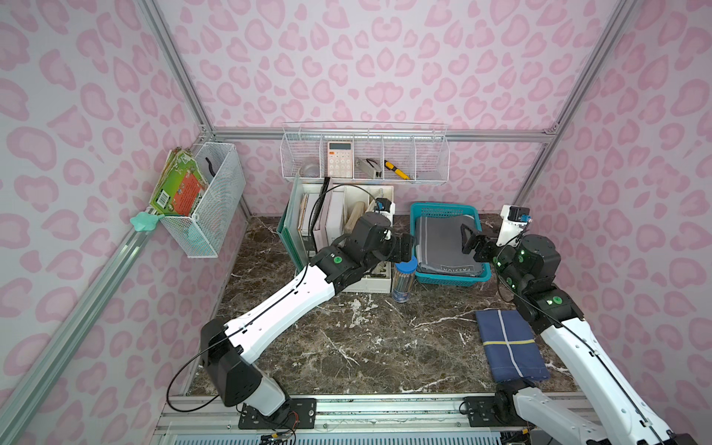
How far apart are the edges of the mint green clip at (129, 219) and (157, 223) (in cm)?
5.3
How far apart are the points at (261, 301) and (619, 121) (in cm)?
120.7
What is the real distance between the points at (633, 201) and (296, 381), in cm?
103.7
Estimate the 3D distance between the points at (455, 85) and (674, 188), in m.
0.610
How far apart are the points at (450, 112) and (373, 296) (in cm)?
68.3
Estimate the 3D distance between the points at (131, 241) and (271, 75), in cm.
60.0
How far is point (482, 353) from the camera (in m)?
0.850
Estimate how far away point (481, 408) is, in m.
0.746
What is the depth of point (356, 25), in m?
0.760
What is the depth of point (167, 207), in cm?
70.4
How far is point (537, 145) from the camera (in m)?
1.024
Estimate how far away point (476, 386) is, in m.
0.792
